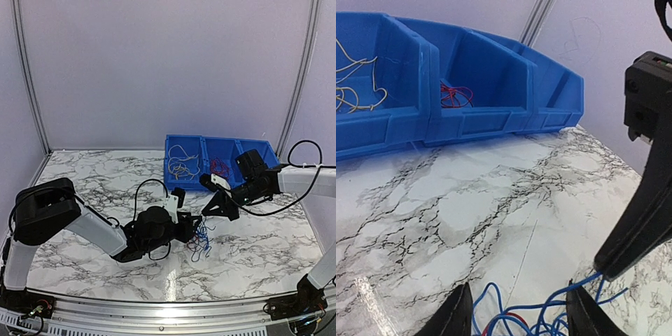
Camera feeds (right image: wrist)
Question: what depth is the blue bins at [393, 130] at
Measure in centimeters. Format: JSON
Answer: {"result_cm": 19.9}

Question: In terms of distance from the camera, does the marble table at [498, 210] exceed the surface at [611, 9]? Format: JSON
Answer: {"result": false}

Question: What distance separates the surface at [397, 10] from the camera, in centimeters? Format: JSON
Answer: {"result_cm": 36.2}

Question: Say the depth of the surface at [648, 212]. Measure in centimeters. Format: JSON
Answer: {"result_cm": 7.1}

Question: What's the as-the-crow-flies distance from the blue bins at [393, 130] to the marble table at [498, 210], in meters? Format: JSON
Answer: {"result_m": 0.128}

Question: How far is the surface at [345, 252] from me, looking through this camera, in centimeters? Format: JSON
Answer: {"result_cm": 14.1}

